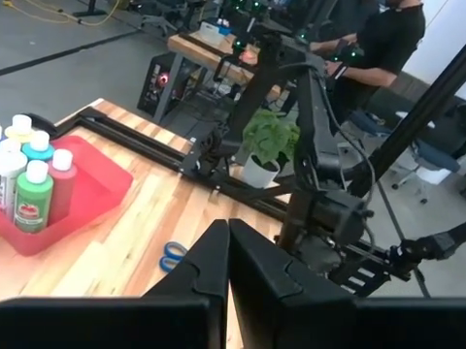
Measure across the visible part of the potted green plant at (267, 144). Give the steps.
Real size ≈ 22.2 cm
Edge pixels: (256, 187), (276, 111)
Size in the image = sqrt((276 - 256)^2 + (187 - 111)^2) = 79 px
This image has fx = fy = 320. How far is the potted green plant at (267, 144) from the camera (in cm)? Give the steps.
Depth = focal length * real size / size in the image = 320 * 22.2 / 79 = 89.9 cm
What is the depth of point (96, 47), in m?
3.94
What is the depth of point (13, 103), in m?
2.41
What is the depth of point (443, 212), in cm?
383.3
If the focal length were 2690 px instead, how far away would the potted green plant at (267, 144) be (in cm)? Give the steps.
Depth = focal length * real size / size in the image = 2690 * 22.2 / 79 = 755.9 cm
